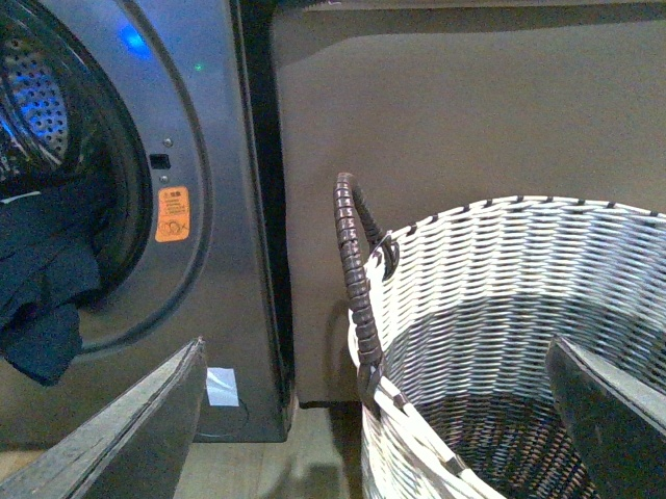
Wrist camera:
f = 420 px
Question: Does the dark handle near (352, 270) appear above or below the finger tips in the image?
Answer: above

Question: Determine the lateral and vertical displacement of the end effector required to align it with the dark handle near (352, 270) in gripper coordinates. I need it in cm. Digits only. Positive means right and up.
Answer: 0.1, -4.2

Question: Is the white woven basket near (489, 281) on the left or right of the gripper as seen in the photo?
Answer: right

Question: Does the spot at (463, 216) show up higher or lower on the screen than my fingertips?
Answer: higher

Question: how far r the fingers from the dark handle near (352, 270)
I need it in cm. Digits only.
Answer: 11.0

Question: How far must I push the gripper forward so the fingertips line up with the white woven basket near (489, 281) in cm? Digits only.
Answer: 30.6

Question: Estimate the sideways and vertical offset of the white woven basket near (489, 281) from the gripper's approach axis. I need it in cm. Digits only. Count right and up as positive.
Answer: 16.4, -18.5

